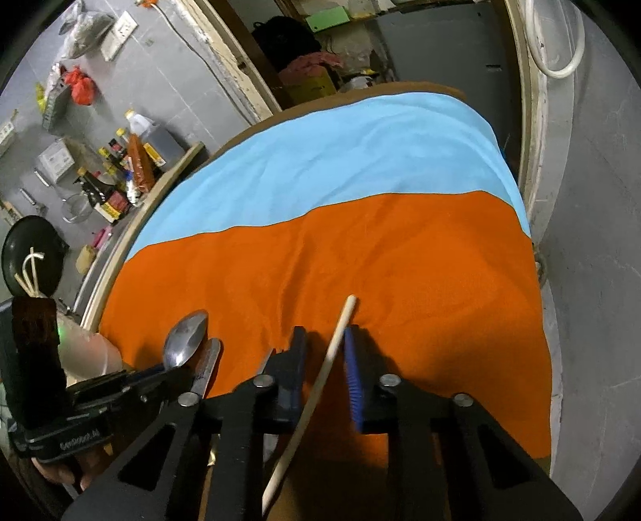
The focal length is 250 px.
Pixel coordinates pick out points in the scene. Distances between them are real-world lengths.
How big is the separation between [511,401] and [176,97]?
0.834 m

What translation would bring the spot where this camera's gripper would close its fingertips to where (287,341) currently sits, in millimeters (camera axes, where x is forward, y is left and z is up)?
(3, 20, -3)

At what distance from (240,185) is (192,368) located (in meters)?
0.176

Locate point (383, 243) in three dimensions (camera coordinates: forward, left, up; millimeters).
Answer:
(135, -34, 15)

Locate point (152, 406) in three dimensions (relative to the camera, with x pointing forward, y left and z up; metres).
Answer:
(0.110, 0.107, -0.086)

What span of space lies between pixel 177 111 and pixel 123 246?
16.57 inches

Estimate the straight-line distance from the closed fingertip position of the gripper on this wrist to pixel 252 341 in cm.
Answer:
4.5

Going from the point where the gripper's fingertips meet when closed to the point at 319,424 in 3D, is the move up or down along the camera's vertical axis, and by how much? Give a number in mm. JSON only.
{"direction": "down", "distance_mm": 36}

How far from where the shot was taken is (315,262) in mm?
149

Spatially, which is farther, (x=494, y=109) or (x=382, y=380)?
(x=494, y=109)

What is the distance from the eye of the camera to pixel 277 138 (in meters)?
0.243

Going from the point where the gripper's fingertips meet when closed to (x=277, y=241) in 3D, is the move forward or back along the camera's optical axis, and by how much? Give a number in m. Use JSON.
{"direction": "forward", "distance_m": 0.044}

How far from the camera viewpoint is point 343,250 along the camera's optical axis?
144 mm

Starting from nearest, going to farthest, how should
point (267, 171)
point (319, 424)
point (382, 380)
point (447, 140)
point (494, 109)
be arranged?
point (382, 380), point (319, 424), point (447, 140), point (267, 171), point (494, 109)

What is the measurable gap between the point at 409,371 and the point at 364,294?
46 mm

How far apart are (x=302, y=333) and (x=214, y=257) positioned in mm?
124

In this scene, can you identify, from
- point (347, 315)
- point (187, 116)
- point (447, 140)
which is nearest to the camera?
point (347, 315)

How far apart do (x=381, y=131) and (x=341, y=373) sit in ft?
0.604

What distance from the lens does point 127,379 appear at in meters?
0.130

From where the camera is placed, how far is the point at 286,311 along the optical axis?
5.55 inches

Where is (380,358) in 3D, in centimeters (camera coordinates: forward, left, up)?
(9.2, -2.3, -3.5)

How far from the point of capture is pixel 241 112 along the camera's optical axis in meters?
0.533

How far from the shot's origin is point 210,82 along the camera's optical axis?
1.466 feet

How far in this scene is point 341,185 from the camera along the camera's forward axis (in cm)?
17.0

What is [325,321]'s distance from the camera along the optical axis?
128 mm

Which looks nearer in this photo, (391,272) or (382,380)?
(382,380)

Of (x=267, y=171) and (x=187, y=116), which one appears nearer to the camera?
(x=267, y=171)
